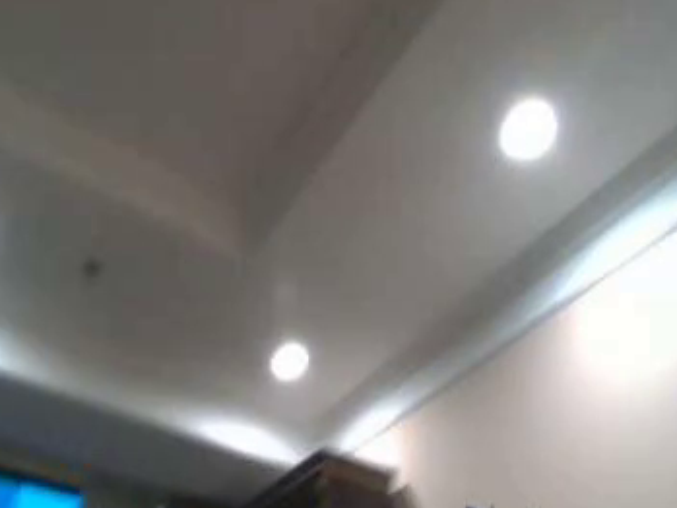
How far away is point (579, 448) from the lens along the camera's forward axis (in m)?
2.339

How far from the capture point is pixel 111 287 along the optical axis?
280.8 cm

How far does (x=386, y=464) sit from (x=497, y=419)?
72.2 centimetres

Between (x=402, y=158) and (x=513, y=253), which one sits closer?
(x=402, y=158)

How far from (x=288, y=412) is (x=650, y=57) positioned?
2361mm

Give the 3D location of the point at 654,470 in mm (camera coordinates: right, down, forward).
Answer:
(1016, 527, 2084)

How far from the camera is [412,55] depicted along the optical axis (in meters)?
2.037

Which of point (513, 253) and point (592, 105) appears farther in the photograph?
point (513, 253)

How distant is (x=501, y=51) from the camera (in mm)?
2052

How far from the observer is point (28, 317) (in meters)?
2.942

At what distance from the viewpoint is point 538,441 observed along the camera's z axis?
8.167 feet

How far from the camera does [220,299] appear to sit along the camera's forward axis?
2.907m

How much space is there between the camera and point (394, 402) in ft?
10.738

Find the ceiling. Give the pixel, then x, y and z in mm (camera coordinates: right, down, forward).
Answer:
[385,280], at (201, 90, 2847)

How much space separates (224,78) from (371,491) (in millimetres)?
1625

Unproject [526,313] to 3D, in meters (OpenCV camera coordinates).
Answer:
(0.778, 0.189, 2.697)

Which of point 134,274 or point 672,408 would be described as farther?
point 134,274

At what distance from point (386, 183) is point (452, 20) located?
58.6 cm
